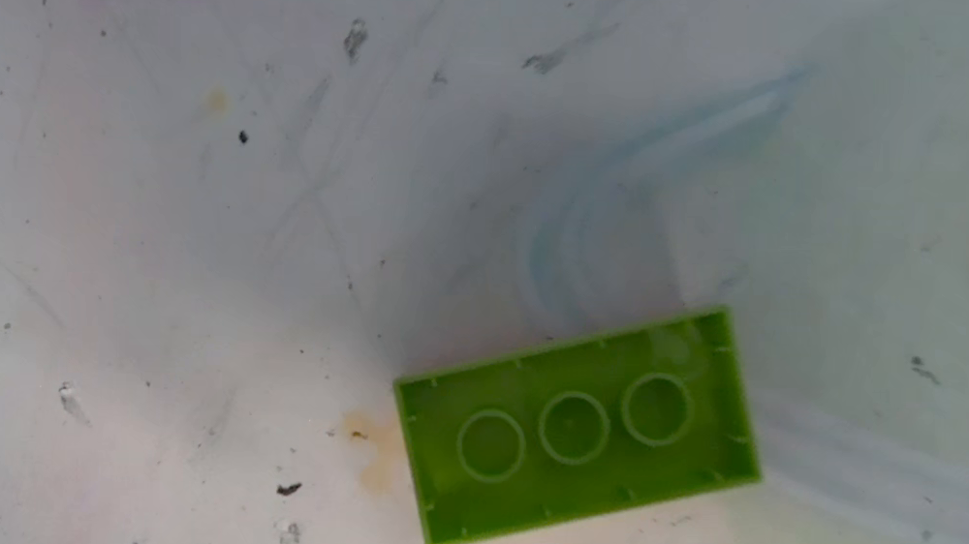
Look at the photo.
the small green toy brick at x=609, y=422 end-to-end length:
64 millimeters
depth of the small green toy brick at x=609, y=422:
127 millimeters
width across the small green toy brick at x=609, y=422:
32 millimeters
